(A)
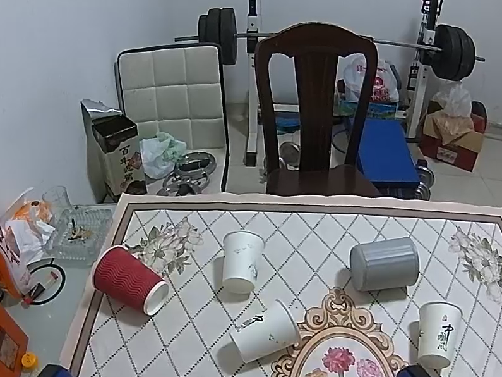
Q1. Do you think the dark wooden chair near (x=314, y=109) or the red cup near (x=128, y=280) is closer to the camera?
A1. The red cup.

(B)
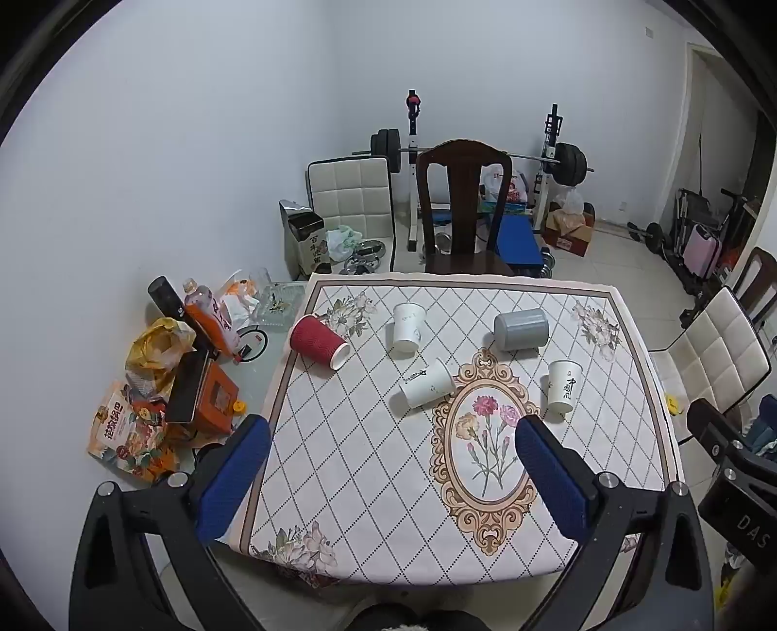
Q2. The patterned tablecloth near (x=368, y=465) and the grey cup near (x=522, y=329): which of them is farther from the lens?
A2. The grey cup.

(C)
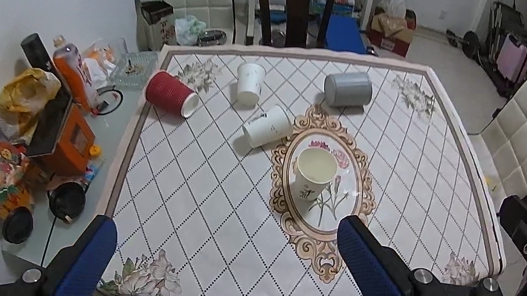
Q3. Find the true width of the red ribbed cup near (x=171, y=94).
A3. 0.078 m.

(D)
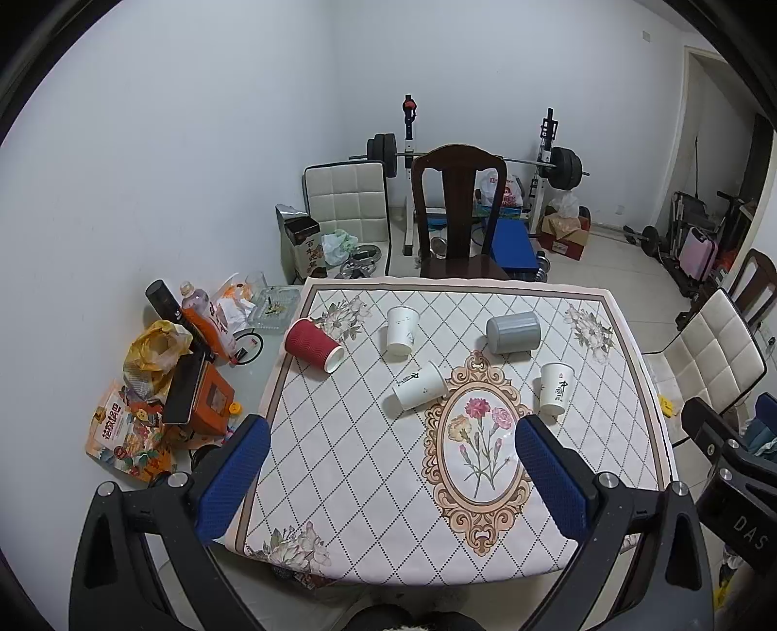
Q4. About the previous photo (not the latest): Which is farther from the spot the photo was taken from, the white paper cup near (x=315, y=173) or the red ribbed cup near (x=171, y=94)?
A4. The red ribbed cup.

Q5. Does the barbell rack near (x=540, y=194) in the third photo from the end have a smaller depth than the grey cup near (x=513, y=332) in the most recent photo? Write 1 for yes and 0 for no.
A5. 0

